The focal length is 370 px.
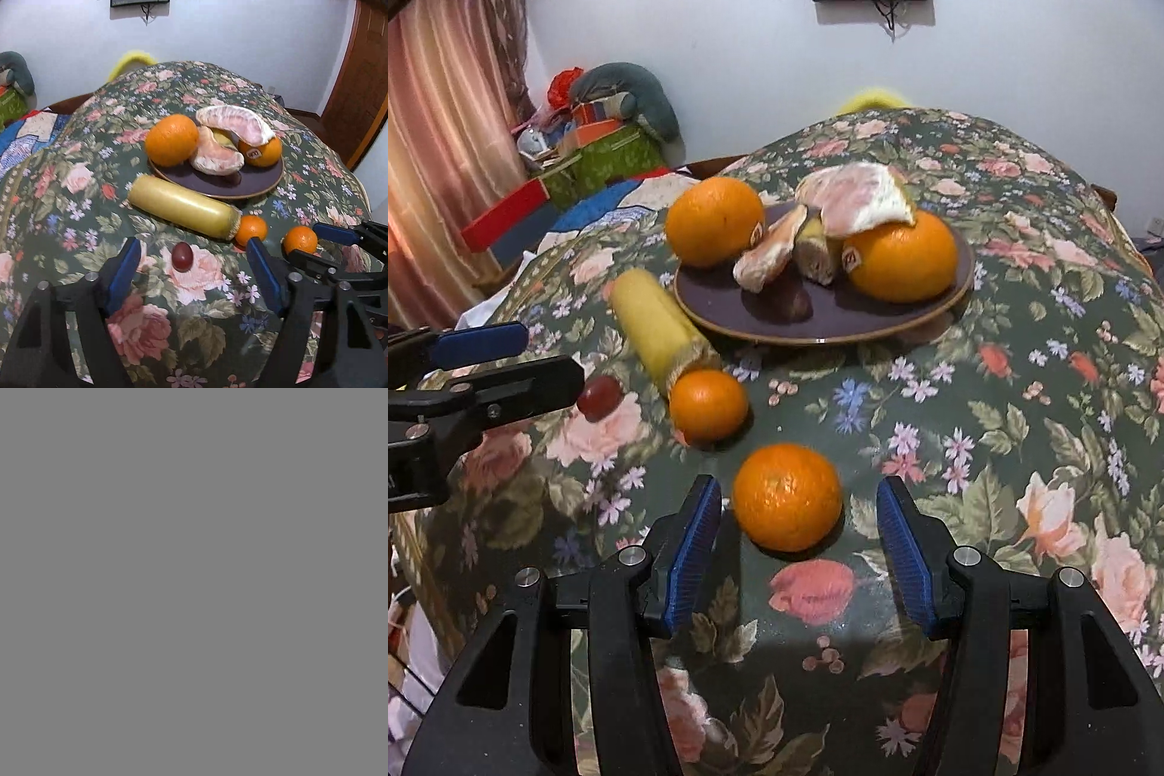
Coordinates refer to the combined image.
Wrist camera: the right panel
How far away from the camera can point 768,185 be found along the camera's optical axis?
14.83 inches

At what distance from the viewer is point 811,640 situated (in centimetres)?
9.9

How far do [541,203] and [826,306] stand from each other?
1.127m

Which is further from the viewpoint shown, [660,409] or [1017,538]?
[660,409]

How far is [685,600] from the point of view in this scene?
72mm

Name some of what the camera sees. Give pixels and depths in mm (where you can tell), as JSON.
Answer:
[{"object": "curtain", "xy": [419, 150]}, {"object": "dark plate", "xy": [868, 325]}, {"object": "red grape", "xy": [600, 396], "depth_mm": 179}, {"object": "yellow banana", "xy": [658, 325], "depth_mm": 181}]

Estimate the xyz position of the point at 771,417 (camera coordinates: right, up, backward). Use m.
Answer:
(-0.002, -0.013, -0.164)

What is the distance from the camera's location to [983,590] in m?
0.060

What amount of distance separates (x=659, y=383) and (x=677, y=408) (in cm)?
2.8

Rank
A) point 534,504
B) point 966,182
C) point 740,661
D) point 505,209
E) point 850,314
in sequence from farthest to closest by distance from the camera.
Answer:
point 505,209 > point 966,182 > point 850,314 > point 534,504 > point 740,661

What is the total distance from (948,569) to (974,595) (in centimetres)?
1.1

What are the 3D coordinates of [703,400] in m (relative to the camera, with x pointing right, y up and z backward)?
(-0.029, -0.005, -0.148)

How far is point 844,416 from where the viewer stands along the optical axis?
0.155 meters

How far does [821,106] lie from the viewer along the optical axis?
3.652 feet

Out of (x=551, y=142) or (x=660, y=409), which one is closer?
(x=660, y=409)

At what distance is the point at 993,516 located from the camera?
114 mm

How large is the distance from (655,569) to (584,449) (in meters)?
0.118

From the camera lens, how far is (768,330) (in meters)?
0.193
